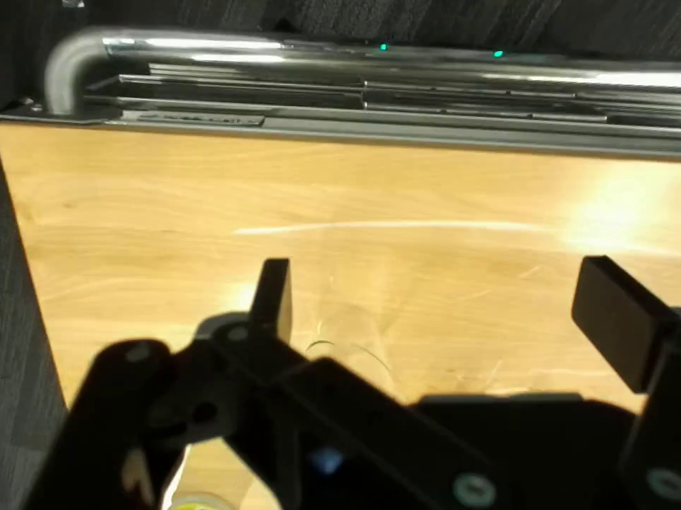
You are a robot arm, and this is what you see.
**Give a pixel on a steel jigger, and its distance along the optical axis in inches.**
The camera can't see the steel jigger from here.

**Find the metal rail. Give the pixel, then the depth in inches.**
435,60, 13.8 inches

